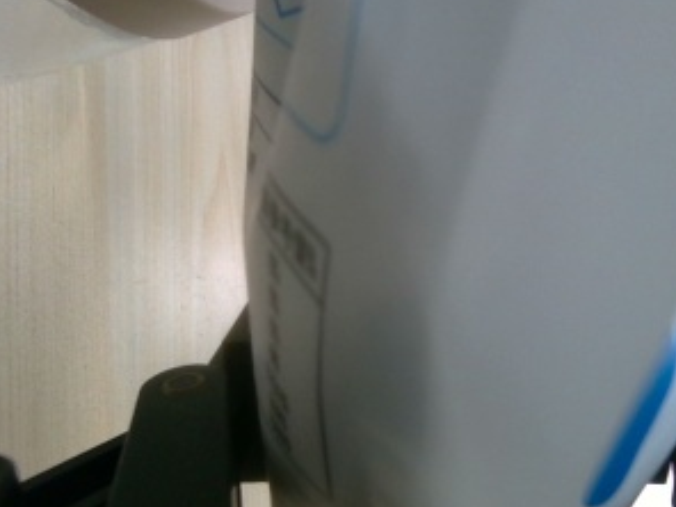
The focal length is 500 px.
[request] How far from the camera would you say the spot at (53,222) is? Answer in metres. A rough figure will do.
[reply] 0.16 metres.
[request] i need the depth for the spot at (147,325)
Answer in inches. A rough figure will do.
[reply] 7 inches.
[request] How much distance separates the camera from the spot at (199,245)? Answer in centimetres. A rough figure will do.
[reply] 23 centimetres.
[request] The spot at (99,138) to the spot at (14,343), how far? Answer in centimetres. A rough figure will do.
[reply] 8 centimetres.
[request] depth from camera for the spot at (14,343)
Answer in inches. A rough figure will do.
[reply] 6 inches.
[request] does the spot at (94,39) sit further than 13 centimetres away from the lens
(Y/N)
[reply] N.
